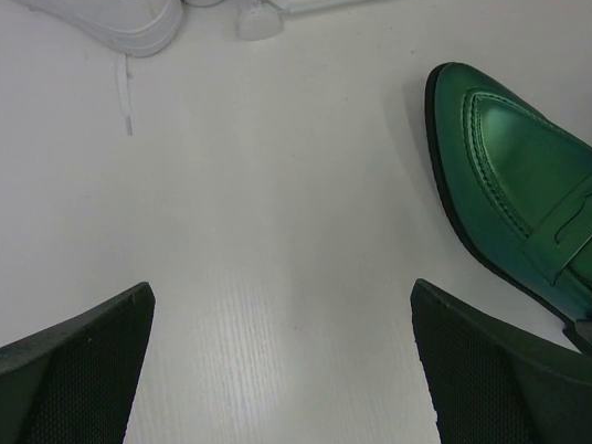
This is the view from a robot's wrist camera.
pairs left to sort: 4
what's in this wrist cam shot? A shiny green loafer-style shoe lies at the right on a pale surface, with part of a white shoe and a lace end at the top left and two dark gripper fingers at the bottom.
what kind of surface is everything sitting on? a plain, whitish flat surface
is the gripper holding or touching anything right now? No, the fingers are open with nothing between them.
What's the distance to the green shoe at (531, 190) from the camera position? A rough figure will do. 303 millimetres.
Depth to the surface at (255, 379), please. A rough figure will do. 347 millimetres.
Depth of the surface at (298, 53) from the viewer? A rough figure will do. 393 millimetres.
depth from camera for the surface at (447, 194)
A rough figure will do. 338 millimetres.
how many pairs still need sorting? 4 pairs
